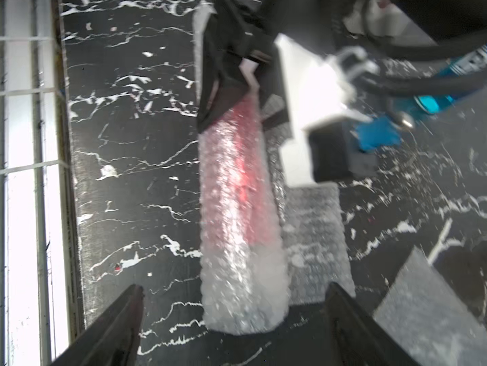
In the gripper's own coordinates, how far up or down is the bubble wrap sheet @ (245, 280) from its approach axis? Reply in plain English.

For the arm to point straight at the bubble wrap sheet @ (245, 280), its up/down shift in the tool frame is 2.2 inches down.

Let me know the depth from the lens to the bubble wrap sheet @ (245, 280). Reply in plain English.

Relative to the camera, the bubble wrap sheet @ (245, 280) sits at a depth of 6.5 inches.

